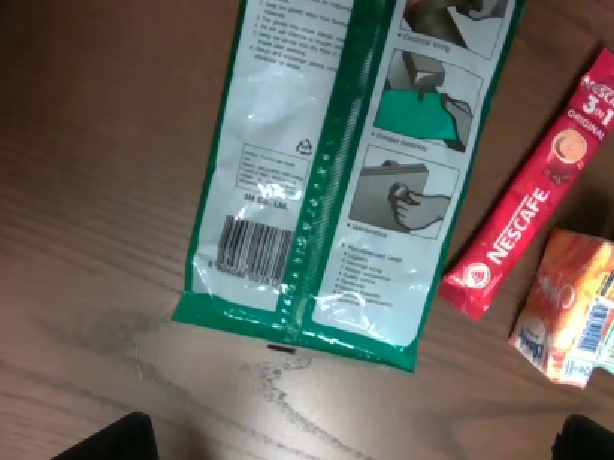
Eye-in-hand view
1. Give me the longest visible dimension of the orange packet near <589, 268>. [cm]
About 7.1 centimeters
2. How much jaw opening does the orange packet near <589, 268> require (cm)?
About 4.6 centimeters
